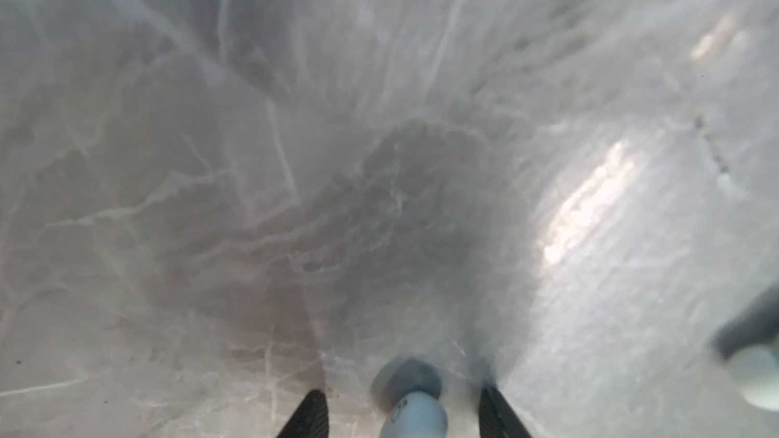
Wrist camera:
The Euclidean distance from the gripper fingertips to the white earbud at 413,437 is 0.9 cm.
